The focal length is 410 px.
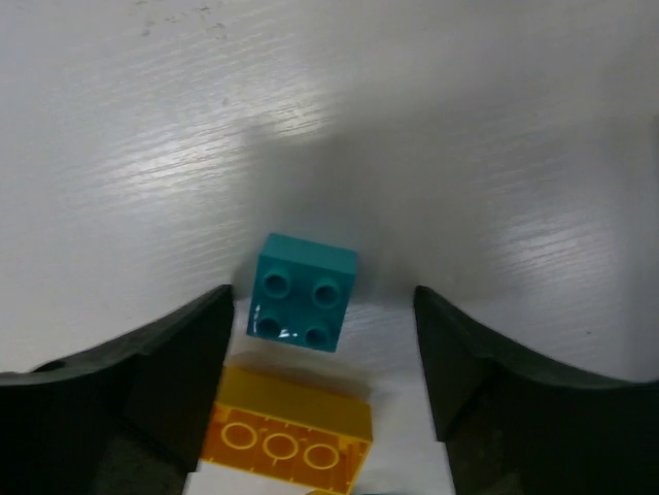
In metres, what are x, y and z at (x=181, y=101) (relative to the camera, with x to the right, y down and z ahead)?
(-0.050, -0.045, 0.128)

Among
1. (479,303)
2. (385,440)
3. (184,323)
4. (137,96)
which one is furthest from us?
(385,440)

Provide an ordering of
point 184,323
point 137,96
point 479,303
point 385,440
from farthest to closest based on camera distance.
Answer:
point 385,440, point 479,303, point 137,96, point 184,323

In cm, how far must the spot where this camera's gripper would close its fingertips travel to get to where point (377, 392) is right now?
5.0

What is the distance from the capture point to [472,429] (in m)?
0.088

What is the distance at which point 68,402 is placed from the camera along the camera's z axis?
60 millimetres

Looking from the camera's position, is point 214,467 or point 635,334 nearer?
point 635,334

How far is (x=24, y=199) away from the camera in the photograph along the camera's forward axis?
0.462 ft

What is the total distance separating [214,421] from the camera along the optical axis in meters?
0.150

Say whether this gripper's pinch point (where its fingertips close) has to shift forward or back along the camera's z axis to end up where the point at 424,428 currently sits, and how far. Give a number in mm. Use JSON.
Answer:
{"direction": "forward", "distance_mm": 23}

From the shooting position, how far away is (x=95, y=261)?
149 millimetres

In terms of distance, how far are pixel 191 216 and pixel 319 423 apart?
0.088 metres

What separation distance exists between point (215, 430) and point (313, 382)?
0.135ft

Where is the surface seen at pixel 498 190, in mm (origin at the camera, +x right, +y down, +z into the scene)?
(54, -18, 135)

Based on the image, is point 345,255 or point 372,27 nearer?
point 372,27

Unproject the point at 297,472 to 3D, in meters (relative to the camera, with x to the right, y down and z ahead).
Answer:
(-0.016, 0.089, 0.156)

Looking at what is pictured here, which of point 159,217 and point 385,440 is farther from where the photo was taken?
point 385,440

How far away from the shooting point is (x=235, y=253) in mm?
146

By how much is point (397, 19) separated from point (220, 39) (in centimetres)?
5.3

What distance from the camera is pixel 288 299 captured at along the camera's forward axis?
131mm

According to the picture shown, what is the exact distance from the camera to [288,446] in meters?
0.153

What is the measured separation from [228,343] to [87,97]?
0.093 meters

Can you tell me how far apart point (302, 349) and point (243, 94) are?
9.6cm

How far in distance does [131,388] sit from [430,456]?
14.5 centimetres

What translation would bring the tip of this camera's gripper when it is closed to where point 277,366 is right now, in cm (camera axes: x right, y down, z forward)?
(-1.9, 3.0, 1.4)

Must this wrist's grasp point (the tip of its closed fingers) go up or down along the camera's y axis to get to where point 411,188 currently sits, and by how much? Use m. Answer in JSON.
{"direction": "up", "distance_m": 0.038}

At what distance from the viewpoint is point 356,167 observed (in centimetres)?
13.3
